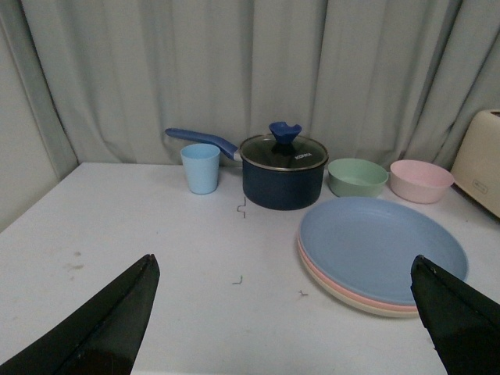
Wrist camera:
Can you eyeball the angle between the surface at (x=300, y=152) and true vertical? About 87°
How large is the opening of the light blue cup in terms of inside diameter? About 0.07 m
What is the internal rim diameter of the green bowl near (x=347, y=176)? About 0.11 m
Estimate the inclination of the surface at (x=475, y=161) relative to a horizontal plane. About 89°
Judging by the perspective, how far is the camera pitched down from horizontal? About 30°
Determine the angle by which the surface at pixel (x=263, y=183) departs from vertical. About 7°
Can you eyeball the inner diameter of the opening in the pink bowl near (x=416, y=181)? About 0.11 m
